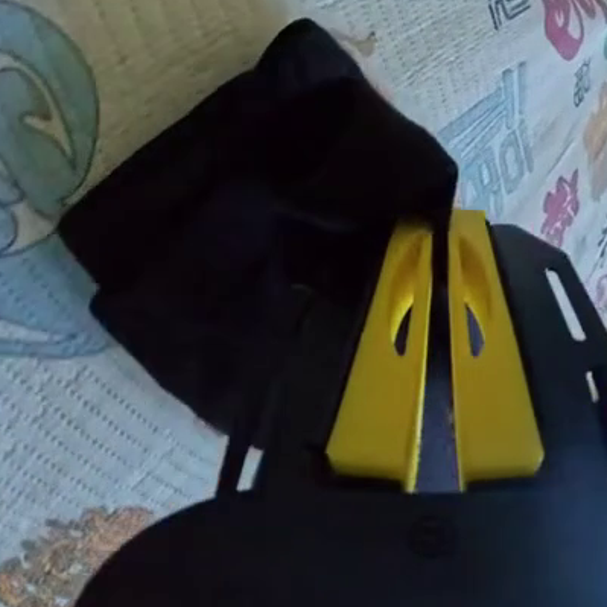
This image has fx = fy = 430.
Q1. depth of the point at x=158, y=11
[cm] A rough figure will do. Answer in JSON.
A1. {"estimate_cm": 15}

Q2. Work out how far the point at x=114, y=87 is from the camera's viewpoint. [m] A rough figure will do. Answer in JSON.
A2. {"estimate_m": 0.16}

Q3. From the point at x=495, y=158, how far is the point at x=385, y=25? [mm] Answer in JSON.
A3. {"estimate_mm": 169}

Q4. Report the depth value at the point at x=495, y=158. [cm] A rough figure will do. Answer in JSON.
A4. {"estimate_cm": 32}

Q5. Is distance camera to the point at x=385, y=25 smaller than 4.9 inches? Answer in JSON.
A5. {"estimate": false}

